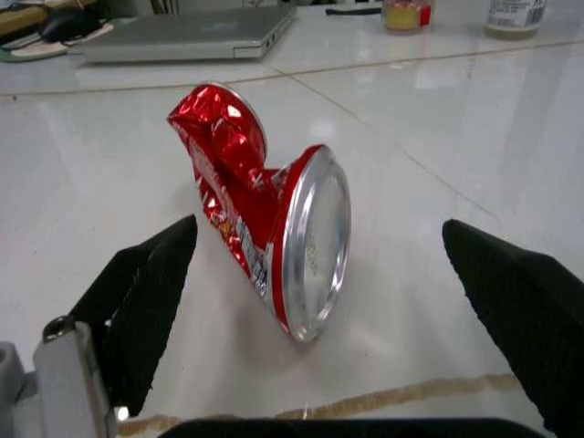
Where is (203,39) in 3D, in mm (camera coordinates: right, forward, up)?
(-110, 383, 177)

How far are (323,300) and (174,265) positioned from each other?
0.192 feet

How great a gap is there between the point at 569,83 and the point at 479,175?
0.492ft

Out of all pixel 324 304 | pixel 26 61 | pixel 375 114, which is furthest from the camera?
pixel 26 61

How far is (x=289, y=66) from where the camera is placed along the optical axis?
1.130 ft

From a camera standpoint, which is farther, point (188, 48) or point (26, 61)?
point (26, 61)

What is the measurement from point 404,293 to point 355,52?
0.279m

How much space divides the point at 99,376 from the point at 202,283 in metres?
0.089

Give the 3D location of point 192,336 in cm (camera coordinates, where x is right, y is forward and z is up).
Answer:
(-4.4, 13.5, -3.9)

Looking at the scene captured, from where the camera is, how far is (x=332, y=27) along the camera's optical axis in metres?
0.432

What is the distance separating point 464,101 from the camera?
0.248 meters

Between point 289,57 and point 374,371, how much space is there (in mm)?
316

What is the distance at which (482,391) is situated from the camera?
0.108 m

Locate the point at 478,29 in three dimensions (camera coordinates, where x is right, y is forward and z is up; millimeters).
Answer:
(236, 363, 178)

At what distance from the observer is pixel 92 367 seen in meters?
0.063

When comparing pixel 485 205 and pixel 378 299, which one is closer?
pixel 378 299

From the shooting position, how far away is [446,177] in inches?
7.38

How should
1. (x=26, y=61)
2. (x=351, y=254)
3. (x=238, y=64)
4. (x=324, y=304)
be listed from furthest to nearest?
(x=26, y=61) → (x=238, y=64) → (x=351, y=254) → (x=324, y=304)

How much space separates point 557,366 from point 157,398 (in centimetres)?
13.1

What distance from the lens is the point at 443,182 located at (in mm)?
184

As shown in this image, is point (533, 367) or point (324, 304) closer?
point (533, 367)

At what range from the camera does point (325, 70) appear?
0.325 meters

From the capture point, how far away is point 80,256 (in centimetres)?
17.7
